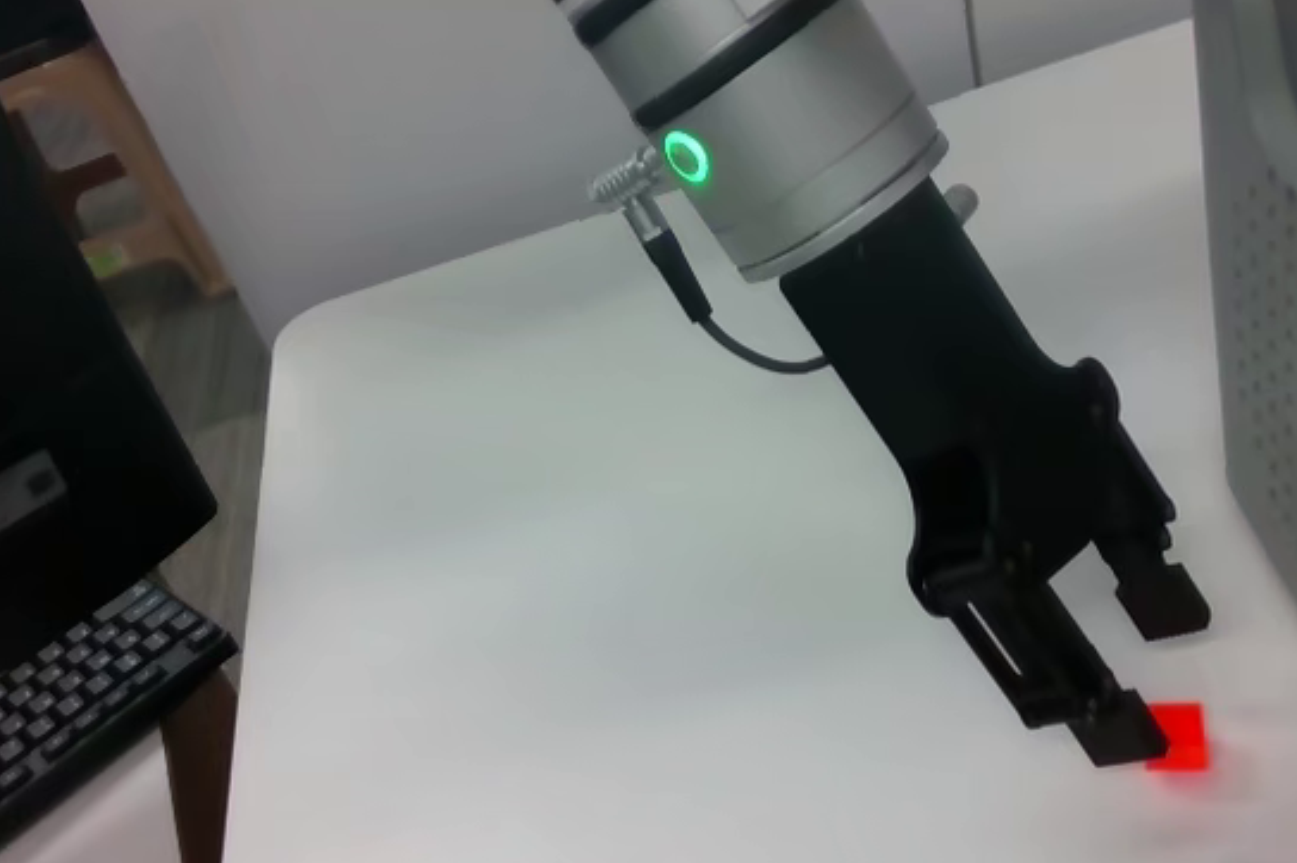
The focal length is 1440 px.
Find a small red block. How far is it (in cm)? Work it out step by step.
Pixel: (1181, 740)
Edges: (1180, 702), (1180, 773)
Apparent size = 773 − 702 = 71 px
Actual size ≈ 1.8 cm
Distance from the camera = focal length × actual size / apparent size = 1440 × 1.8 / 71 = 36.5 cm
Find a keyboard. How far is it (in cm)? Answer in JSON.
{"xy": [39, 740], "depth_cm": 77.9}
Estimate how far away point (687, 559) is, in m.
0.49
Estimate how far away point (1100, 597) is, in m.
0.43
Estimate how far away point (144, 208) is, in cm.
238.8
